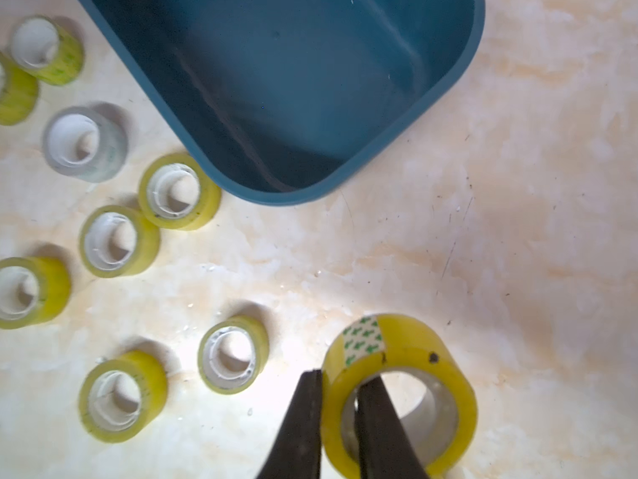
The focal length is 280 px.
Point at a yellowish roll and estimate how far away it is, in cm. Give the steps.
Position in the image: (116, 410)
Edge pixels: (96, 367), (147, 424)
Span in pixels = sqrt((147 - 96)**2 + (424 - 367)**2) = 76 px
Physical span ~ 4.8 cm
Depth = focal length * physical span / span in pixels = 280 * 4.8 / 76 = 17.7 cm
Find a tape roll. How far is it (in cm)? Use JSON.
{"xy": [383, 343], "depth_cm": 8.0}
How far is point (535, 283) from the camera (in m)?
0.195
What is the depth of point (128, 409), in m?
0.196
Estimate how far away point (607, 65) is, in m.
0.204
